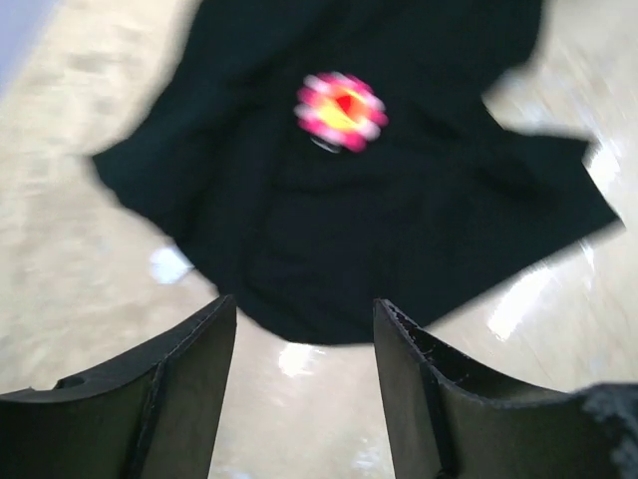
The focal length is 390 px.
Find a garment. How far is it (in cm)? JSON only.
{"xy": [399, 230], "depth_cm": 33.2}
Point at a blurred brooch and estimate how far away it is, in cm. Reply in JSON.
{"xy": [341, 111], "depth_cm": 34.3}
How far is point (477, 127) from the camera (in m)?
0.325
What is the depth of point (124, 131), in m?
0.393
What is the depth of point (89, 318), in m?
0.381
